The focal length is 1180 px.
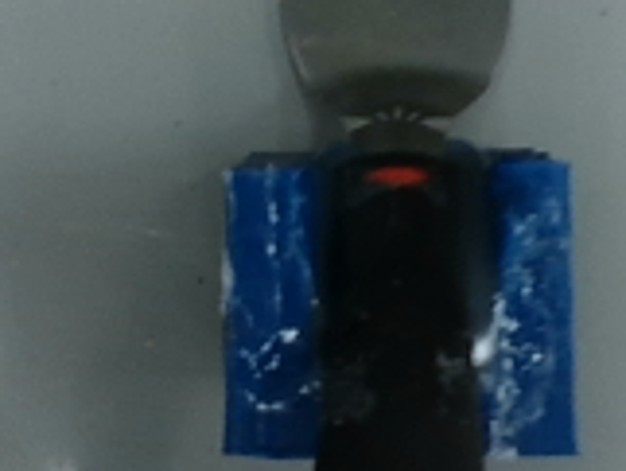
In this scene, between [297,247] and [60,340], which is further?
[60,340]

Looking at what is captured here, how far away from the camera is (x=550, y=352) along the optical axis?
163 mm

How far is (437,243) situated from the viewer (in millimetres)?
167

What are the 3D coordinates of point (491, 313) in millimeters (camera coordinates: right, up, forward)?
(25, -11, 164)

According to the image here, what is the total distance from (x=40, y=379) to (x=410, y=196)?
3.11 inches

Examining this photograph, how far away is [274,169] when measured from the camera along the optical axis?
0.541 feet

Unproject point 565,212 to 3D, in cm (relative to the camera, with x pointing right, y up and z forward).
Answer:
(3.5, 0.3, 16.3)

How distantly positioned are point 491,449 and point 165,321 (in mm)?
70

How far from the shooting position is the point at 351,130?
0.193 m

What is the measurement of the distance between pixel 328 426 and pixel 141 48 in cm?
9.4

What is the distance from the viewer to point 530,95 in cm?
21.4

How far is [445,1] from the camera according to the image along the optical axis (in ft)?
0.706

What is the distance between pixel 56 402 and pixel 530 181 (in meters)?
0.095

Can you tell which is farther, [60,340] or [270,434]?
[60,340]

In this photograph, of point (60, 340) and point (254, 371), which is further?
point (60, 340)

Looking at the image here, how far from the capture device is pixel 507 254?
0.163m

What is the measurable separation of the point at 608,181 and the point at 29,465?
0.368 ft

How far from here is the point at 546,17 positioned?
0.217 m

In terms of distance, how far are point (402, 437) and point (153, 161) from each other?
8.5 centimetres

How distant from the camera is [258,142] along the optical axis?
216 mm

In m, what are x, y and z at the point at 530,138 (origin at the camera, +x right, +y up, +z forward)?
(0.039, 0.018, 0.212)
